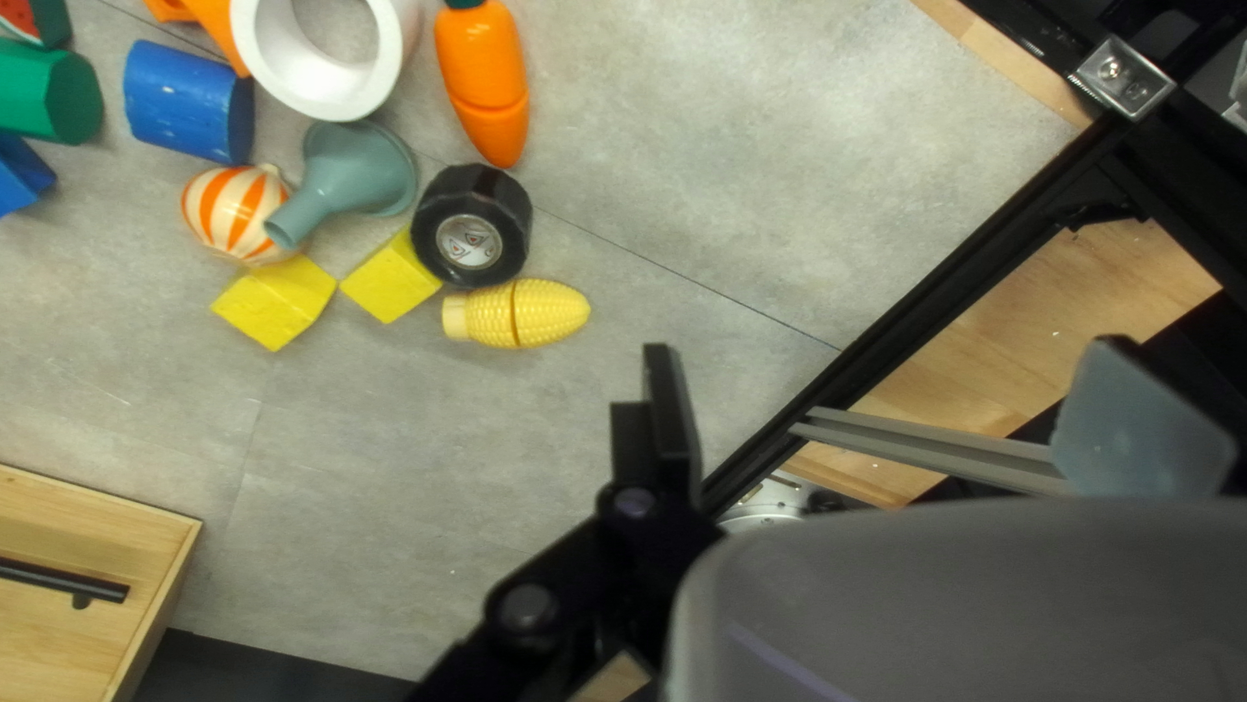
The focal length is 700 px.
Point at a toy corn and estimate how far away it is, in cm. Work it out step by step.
Location: (517, 312)
Edge pixels: (442, 313), (590, 313)
Span in pixels = 590 - 442 = 148 px
Actual span ~ 7.9 cm
Depth = focal length * actual span / span in pixels = 700 * 7.9 / 148 = 37.4 cm
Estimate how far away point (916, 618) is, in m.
0.069
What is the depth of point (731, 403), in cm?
45.7
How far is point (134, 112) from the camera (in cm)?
29.5
